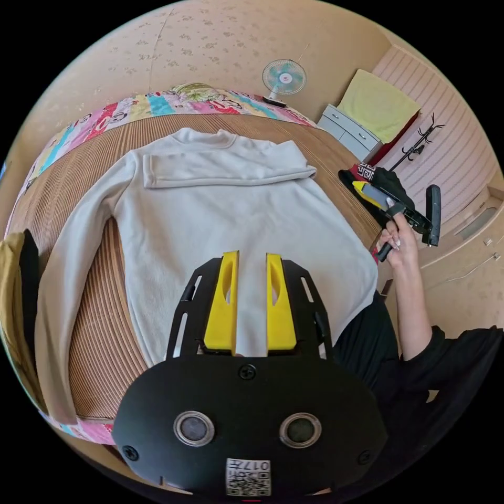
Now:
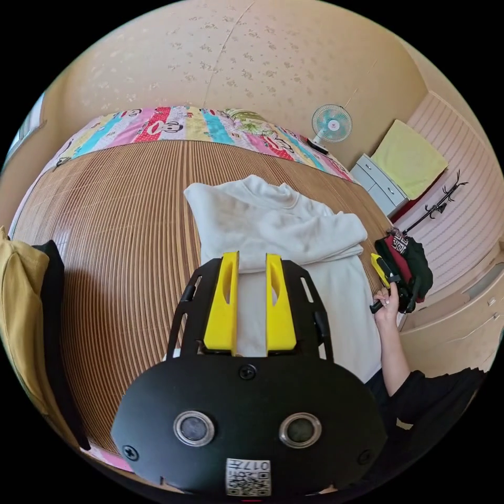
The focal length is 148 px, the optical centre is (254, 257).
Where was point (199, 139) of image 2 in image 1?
[140, 118]
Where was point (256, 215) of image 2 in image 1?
[180, 156]
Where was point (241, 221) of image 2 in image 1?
[163, 164]
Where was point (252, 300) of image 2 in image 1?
[173, 225]
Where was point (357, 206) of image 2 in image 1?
[317, 145]
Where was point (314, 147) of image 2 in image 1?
[269, 102]
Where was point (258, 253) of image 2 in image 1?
[176, 182]
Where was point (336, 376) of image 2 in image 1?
on the gripper
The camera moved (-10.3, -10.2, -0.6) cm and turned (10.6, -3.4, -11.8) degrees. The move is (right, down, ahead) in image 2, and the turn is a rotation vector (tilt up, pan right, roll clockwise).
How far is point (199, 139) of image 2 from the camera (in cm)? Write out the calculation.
In image 1: (140, 118)
Lens distortion: too large to triangulate
Estimated depth ~ 45.5 cm
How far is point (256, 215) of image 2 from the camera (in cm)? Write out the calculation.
In image 1: (180, 156)
Lens distortion: too large to triangulate
Estimated depth ~ 29.9 cm
